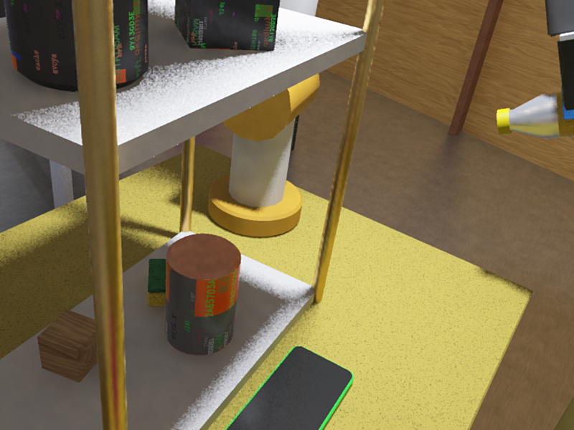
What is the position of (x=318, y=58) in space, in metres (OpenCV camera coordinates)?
(0.026, -0.126, 0.449)

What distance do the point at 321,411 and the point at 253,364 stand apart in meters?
0.084

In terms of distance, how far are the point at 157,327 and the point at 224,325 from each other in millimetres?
87

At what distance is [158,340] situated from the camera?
1.961 feet

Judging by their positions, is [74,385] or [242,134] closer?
[74,385]

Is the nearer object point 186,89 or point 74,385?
point 186,89

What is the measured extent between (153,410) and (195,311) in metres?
0.098

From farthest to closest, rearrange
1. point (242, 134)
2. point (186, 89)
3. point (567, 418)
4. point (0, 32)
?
point (567, 418) → point (242, 134) → point (0, 32) → point (186, 89)

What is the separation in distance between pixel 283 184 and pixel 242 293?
0.206 m

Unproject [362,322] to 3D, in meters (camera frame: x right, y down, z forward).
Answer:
(0.093, 0.132, 0.686)

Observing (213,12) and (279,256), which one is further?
(279,256)

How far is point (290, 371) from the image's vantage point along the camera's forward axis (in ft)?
1.951

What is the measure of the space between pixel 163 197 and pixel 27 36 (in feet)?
1.881

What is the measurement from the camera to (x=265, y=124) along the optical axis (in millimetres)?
721

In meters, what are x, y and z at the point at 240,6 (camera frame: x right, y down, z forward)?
(-0.035, -0.154, 0.412)

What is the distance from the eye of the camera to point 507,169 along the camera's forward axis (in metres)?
2.762

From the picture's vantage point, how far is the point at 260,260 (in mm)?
765

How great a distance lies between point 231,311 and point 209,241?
7.5cm

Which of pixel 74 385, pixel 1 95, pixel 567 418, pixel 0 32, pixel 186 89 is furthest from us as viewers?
pixel 567 418

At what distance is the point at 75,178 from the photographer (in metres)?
2.168

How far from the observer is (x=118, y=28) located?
0.309 metres

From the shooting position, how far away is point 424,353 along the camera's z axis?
65.5 cm

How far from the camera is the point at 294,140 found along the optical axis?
2599 mm
